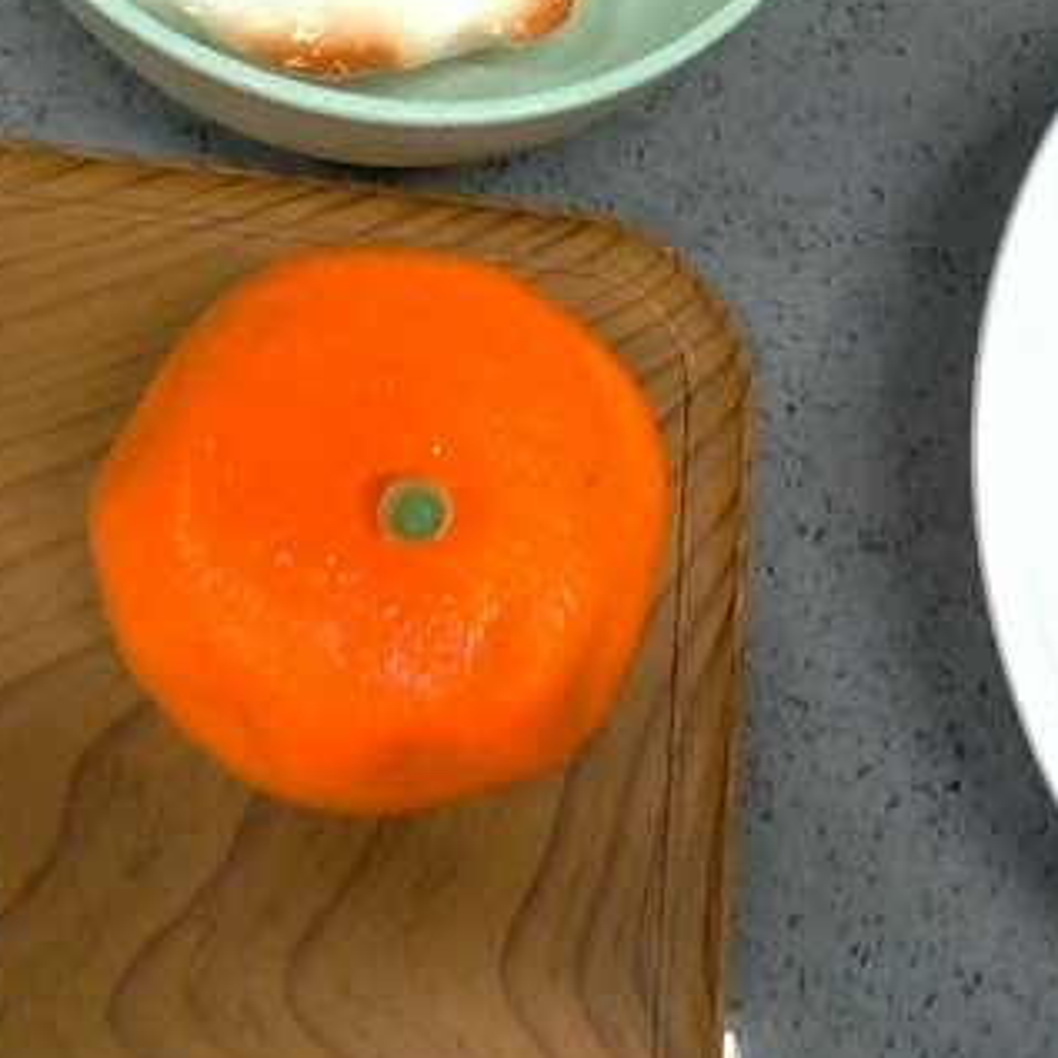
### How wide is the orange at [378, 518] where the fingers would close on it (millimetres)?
I'd estimate 69mm.

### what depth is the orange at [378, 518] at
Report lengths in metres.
Depth: 0.145m.

